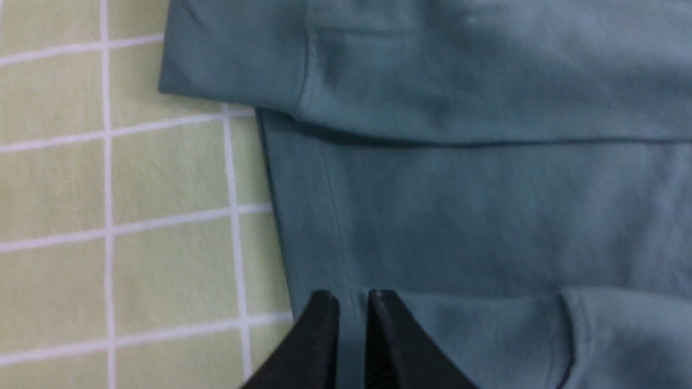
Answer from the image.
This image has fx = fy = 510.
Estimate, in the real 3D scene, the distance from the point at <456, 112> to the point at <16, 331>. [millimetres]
Approximately 190 mm.

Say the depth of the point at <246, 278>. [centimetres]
The point at <246, 278> sits about 19.7 cm away.

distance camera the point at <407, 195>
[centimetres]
Its depth is about 20.1 cm.

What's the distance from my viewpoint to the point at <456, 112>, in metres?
Around 0.206 m.

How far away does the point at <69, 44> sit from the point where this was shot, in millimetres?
About 234 mm from the camera.

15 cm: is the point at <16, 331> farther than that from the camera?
yes

